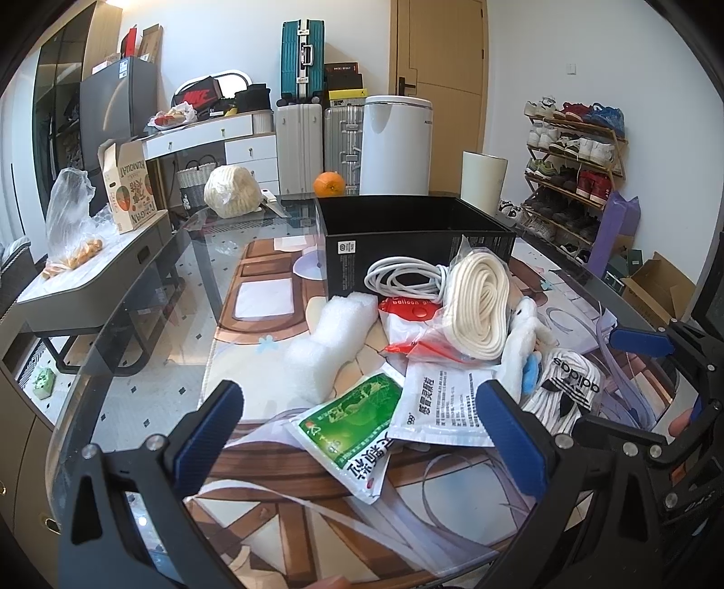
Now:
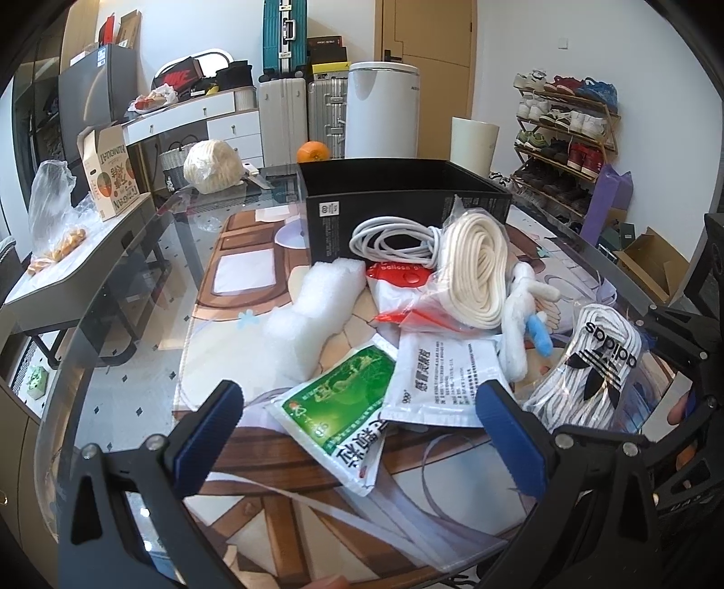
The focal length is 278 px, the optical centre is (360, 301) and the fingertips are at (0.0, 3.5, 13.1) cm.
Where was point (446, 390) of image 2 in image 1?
[447, 413]
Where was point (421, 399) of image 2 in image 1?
[424, 421]
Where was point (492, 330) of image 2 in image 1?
[492, 361]
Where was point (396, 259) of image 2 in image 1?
[406, 295]
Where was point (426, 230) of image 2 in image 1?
[435, 269]
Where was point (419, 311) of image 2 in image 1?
[425, 343]
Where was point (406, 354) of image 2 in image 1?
[412, 382]
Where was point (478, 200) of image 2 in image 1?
[484, 239]
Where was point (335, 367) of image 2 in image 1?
[348, 392]
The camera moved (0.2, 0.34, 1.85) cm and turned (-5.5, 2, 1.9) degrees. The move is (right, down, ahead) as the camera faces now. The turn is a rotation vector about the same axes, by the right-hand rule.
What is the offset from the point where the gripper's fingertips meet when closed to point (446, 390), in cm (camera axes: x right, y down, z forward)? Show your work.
Match in image 1: (447, 413)
Lens distortion: too large to triangulate
Estimated depth ~ 13.4 cm
Right of the camera ~ 4.5 cm
Down from the camera ~ 4.6 cm
Offset = (right, down, depth) - fingertips = (4.5, 4.6, 13.4) - (0.0, 3.5, 13.1) = (4.5, 1.1, 0.3) cm
Between the fingers? maybe
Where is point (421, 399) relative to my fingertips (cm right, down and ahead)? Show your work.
Match in image 1: (424, 421)
Lens distortion: too large to triangulate
Estimated depth ~ 12.6 cm
Right of the camera ~ 2.9 cm
Down from the camera ~ 4.7 cm
Offset = (right, down, depth) - fingertips = (2.9, 4.7, 12.6) - (0.0, 3.5, 13.1) = (2.9, 1.2, -0.5) cm
Between the fingers? maybe
